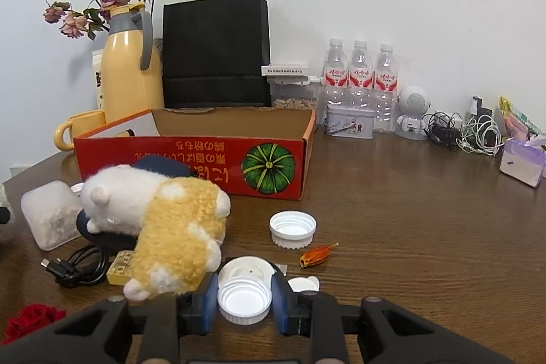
Comparing the white round cap located at (291, 228) with the red cardboard box, the object at greater depth is the red cardboard box.
The width across the white round cap located at (291, 228) works out to 0.04 m.
A straight line from the red cardboard box located at (251, 151) to the white round cap located at (291, 228) would be 0.11 m long.
